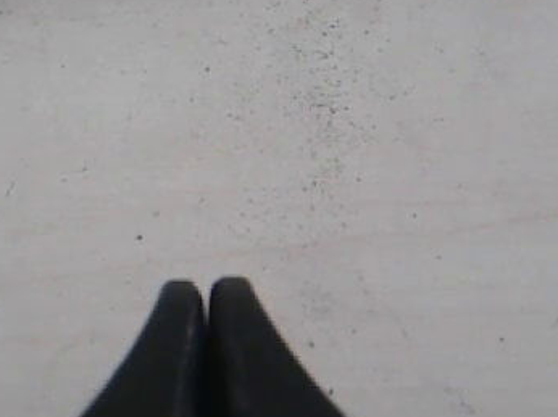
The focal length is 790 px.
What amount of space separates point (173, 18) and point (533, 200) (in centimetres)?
11.3

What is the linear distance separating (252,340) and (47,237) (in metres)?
0.14

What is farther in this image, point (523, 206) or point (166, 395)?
point (523, 206)

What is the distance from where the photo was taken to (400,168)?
8.59 inches

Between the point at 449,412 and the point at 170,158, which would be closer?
the point at 449,412

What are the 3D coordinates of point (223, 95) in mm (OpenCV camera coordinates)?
(-16, -32, 227)

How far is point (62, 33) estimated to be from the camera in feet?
0.77

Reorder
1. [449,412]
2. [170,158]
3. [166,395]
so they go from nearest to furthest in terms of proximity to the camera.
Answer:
1. [166,395]
2. [449,412]
3. [170,158]

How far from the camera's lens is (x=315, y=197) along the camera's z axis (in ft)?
0.71

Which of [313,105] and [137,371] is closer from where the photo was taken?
[137,371]

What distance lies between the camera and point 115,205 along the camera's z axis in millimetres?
222

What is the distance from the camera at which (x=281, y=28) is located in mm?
231

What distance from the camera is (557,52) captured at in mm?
222

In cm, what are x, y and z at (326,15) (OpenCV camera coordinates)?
(1.4, -5.7, 23.0)

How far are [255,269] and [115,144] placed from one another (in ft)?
0.18

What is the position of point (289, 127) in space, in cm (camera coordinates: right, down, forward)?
(0.3, -2.3, 22.3)

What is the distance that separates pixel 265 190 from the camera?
0.22 meters

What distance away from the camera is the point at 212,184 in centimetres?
22.1

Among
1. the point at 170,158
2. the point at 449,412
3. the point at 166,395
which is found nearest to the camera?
the point at 166,395

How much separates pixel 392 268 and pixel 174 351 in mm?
125

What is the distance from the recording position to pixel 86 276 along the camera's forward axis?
0.715ft

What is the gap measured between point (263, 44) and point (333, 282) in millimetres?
72

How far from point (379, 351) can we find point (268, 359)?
11.8 centimetres
